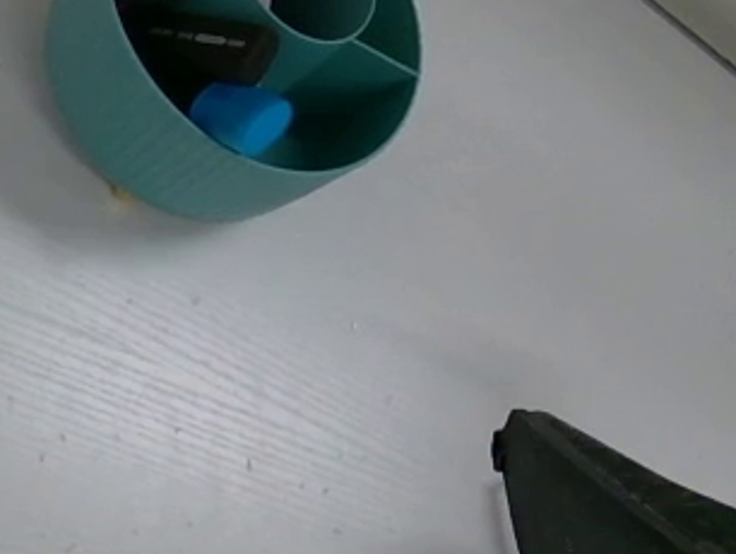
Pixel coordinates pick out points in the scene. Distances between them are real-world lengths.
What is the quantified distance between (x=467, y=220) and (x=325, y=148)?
0.442 feet

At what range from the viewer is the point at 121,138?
0.366m

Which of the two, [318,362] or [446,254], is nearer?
[318,362]

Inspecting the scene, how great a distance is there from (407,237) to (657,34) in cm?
30.2

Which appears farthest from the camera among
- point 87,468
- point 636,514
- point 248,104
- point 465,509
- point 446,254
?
point 446,254

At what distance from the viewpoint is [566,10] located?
65.0 cm

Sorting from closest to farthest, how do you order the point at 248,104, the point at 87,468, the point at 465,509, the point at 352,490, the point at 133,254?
1. the point at 248,104
2. the point at 87,468
3. the point at 133,254
4. the point at 352,490
5. the point at 465,509

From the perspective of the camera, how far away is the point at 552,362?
22.21 inches

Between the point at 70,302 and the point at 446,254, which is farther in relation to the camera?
the point at 446,254

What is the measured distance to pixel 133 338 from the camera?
1.340 feet

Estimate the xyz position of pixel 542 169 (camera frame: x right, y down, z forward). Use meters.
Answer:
(0.105, -0.065, 0.599)

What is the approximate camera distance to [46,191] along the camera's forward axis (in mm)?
400

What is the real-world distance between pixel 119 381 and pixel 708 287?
43.6cm

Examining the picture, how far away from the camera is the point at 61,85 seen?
378 millimetres

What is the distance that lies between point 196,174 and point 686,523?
292mm

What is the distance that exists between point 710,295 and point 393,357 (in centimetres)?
28.4

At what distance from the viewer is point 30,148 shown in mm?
400

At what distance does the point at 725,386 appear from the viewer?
65.9 centimetres

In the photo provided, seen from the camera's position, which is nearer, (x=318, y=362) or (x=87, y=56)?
(x=87, y=56)

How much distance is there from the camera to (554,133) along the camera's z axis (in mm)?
614

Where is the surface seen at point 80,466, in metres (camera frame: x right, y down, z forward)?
(-0.121, 0.079, 0.381)

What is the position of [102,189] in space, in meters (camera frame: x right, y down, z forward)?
(-0.120, -0.040, 0.417)

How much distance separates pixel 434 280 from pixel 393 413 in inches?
3.19
